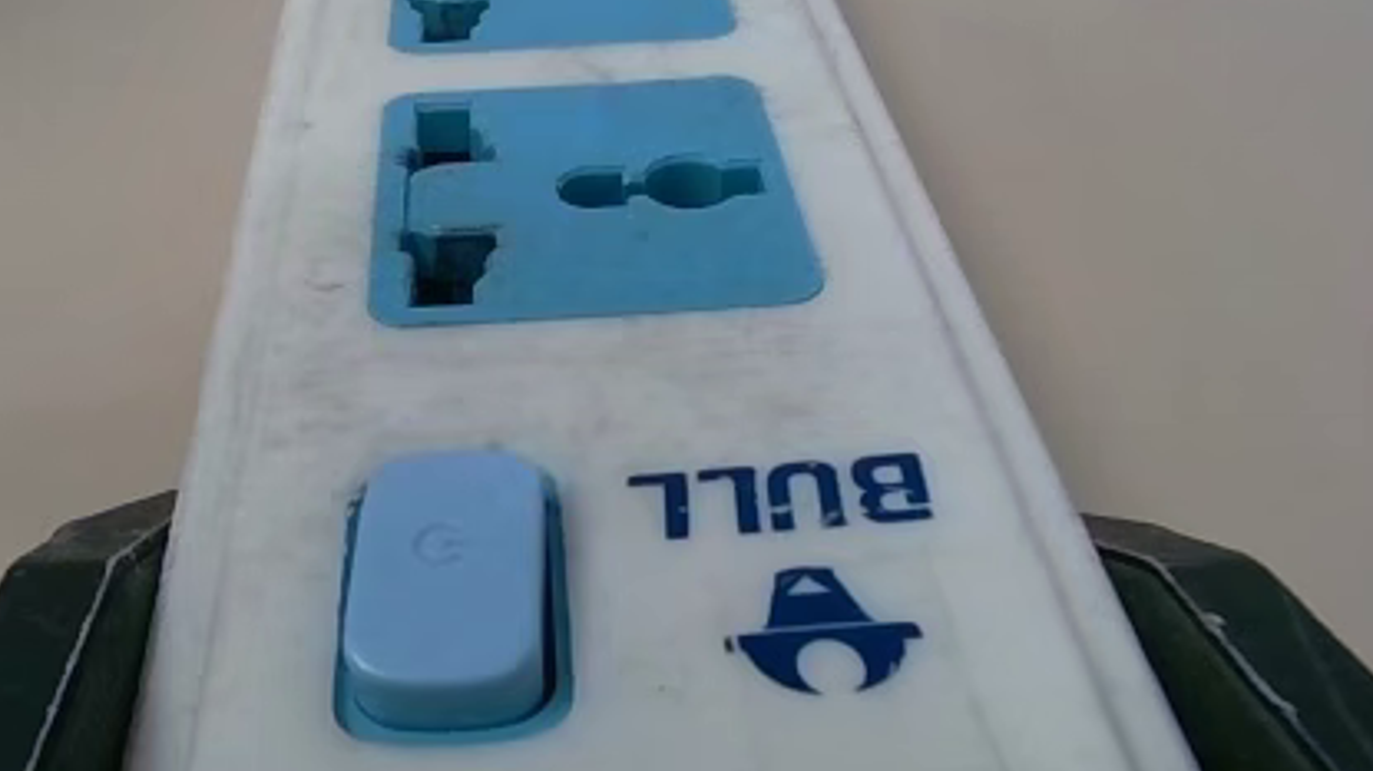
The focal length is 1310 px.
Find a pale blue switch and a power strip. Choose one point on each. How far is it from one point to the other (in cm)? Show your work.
Pale blue switch: pixel (444, 627), depth ≈ 6.7 cm
Power strip: pixel (653, 709), depth ≈ 6.6 cm
Offset across the image ≈ 1.1 cm
Depth offset = 6.7 - 6.6 = 0.1 cm
Distance = √(offset across the image² + depth offset²) = √(1.1² + 0.1²) = 1.1 cm
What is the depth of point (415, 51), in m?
0.114
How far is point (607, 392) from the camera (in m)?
0.081
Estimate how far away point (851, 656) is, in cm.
6.8
